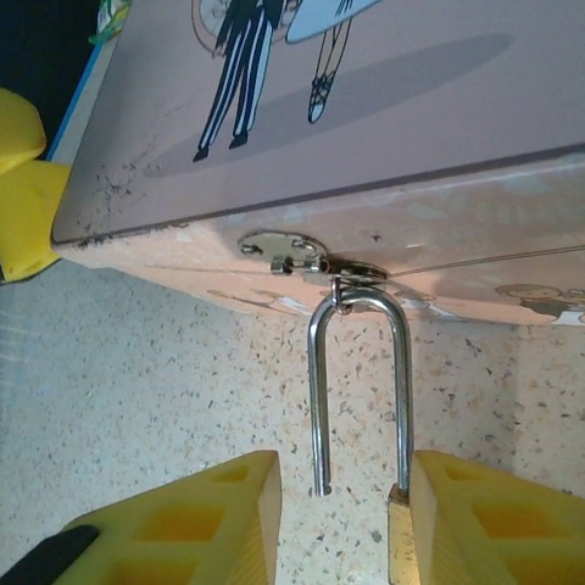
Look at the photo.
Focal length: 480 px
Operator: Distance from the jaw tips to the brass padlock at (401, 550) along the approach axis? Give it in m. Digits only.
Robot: 0.011
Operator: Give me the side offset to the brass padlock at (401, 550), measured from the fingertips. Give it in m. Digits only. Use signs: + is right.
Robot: 0.015
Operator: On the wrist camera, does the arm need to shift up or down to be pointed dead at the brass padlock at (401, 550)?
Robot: down
